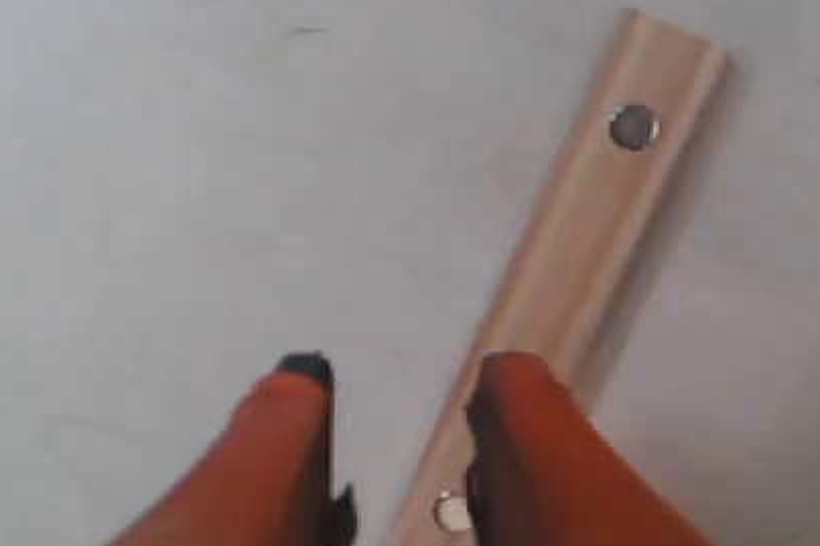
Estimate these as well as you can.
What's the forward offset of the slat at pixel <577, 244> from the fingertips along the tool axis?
2.0 inches.
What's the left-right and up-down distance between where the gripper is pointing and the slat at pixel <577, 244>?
1.1 inches to the right, then 0.0 inches up.
